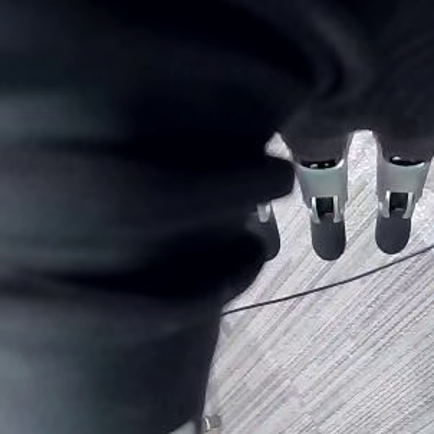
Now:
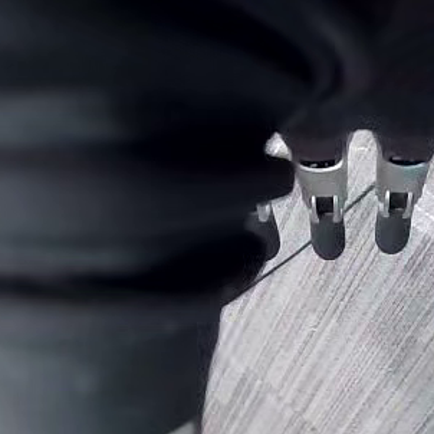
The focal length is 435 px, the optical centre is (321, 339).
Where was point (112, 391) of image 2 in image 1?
on the gripper
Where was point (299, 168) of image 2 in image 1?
on the gripper
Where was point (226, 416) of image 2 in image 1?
[250, 400]
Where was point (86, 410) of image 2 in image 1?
on the gripper
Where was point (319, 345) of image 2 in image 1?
[351, 370]
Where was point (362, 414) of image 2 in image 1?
out of view
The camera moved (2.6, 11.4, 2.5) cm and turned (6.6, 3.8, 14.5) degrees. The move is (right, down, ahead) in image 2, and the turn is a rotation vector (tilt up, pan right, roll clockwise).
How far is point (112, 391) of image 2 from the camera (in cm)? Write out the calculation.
Same point in image 1: it moves with the camera, so can't triangulate
Estimated depth ~ 6.3 cm
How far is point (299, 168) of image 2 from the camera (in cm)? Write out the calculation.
Same point in image 1: it moves with the camera, so can't triangulate
Estimated depth ~ 12.3 cm
